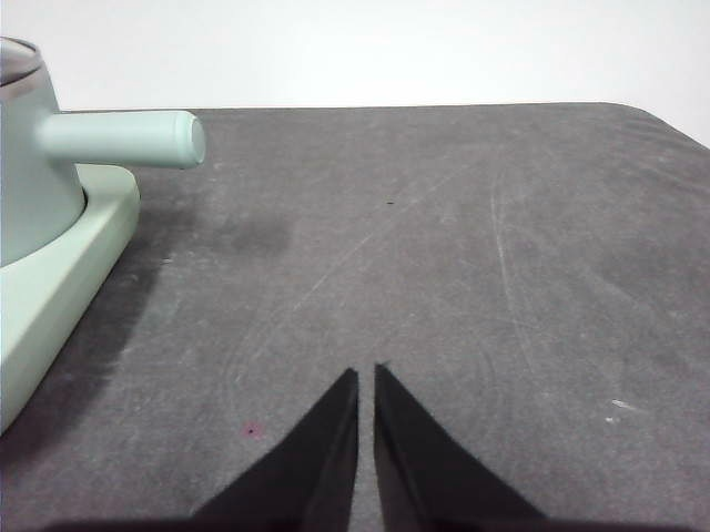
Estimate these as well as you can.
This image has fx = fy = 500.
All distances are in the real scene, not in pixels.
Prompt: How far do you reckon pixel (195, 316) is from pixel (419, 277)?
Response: 6.0 in.

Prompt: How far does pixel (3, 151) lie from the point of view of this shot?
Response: 9.8 in.

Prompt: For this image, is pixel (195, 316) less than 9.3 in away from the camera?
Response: No.

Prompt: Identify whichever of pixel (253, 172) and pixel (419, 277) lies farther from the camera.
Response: Pixel (253, 172).

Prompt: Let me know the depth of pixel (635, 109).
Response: 27.8 in.

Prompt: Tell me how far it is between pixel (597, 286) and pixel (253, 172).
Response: 13.1 in.

